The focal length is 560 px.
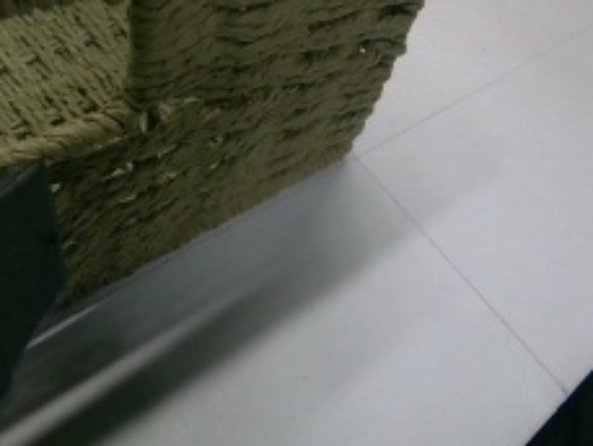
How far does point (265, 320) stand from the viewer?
0.547ft

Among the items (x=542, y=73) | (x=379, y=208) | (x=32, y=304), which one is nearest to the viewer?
(x=32, y=304)

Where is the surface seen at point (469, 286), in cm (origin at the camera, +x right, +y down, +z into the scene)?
(5.9, 2.2, 19.0)

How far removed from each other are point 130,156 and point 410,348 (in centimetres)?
10.3

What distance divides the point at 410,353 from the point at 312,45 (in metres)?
0.096

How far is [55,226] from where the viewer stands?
0.085m

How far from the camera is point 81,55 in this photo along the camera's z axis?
20.0cm

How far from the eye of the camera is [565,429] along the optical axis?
172 millimetres

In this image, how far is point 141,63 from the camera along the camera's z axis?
99mm

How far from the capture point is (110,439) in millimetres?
141

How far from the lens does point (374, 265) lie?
0.609ft

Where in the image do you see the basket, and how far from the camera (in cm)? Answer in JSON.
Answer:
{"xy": [143, 76], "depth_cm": 10.2}

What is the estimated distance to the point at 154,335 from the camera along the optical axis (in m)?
0.157

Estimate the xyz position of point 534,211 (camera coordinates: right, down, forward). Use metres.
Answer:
(0.092, -0.004, 0.215)

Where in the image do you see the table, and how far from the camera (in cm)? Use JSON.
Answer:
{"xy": [532, 154], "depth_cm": 23.2}

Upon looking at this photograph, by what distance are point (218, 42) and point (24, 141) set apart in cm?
4.0

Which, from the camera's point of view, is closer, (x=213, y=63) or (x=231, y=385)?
(x=213, y=63)

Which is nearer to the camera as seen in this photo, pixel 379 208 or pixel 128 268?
pixel 128 268

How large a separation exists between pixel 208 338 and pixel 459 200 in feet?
0.351
